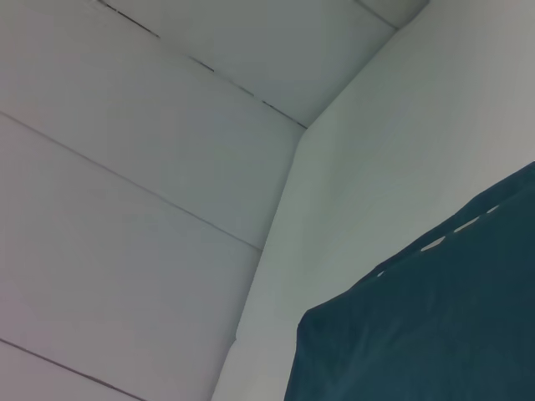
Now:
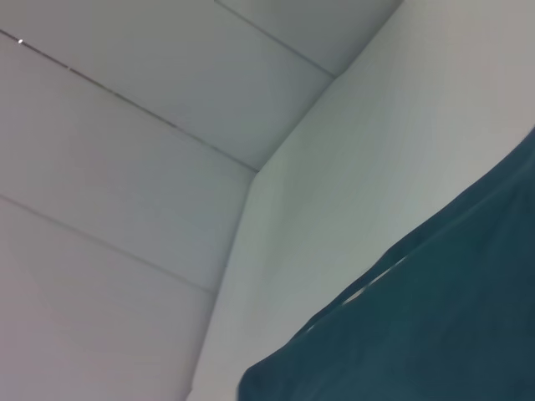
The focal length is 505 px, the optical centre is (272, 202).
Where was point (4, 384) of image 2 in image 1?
[56, 325]
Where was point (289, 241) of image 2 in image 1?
[341, 200]
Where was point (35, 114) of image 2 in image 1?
[87, 59]
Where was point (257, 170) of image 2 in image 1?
[305, 127]
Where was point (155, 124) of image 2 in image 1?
[205, 75]
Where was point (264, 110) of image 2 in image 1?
[318, 63]
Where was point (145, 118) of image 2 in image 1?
[196, 68]
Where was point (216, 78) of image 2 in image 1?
[270, 27]
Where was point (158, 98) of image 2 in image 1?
[209, 47]
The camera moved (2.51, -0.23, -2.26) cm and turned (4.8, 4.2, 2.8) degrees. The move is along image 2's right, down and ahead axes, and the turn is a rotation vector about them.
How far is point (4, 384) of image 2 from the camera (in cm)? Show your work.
Same point in image 1: (56, 325)
Lens distortion: small
Corrected for the turn = (56, 325) rotated by (-4.8, -4.2, -2.8) degrees = (12, 388)
Parallax in x = 12 - 4 = 8 px, too small to triangulate
Estimated depth ≈ 89.1 cm
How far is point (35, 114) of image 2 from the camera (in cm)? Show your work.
Same point in image 1: (87, 59)
Lens distortion: small
Corrected for the turn = (87, 59) rotated by (-4.8, -4.2, -2.8) degrees = (42, 110)
Parallax in x = 42 - 35 = 7 px, too small to triangulate
Estimated depth ≈ 117.8 cm
